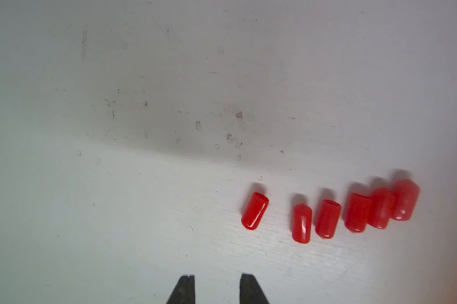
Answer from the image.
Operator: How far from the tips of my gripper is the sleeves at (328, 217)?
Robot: 8.5 cm, roughly.
